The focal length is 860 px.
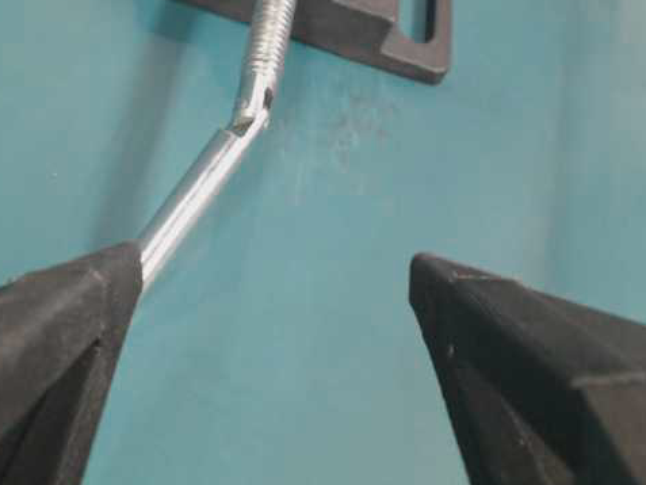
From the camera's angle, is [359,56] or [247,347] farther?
[359,56]

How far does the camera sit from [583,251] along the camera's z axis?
13.84 inches

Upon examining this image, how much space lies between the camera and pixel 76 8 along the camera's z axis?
1.039 feet

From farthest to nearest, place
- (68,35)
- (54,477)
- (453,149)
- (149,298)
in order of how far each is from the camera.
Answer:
(453,149) > (68,35) > (149,298) > (54,477)

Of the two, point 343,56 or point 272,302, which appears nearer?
point 272,302

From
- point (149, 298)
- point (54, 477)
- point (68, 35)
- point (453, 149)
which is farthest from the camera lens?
point (453, 149)

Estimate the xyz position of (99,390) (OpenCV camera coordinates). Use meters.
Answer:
(-0.036, 0.024, 0.139)

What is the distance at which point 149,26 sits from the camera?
0.33 m

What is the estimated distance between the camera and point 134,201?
0.941 feet

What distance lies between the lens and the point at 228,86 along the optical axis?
12.81 inches

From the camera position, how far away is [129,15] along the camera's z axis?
324mm

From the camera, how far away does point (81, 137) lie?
291 mm

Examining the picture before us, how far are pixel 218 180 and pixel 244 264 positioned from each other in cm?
3.9

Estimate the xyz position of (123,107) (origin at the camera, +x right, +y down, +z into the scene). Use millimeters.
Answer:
(-71, -48, 303)

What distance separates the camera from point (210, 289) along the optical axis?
11.11 inches

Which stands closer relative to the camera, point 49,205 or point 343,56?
point 49,205

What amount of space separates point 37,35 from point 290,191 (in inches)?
4.25

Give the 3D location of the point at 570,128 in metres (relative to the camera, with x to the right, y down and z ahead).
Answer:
(0.109, -0.050, 0.384)

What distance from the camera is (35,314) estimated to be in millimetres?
112

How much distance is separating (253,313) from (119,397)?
2.08 inches

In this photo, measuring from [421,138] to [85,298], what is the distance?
0.24 meters

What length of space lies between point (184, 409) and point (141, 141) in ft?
0.32

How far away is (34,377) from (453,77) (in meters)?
0.29
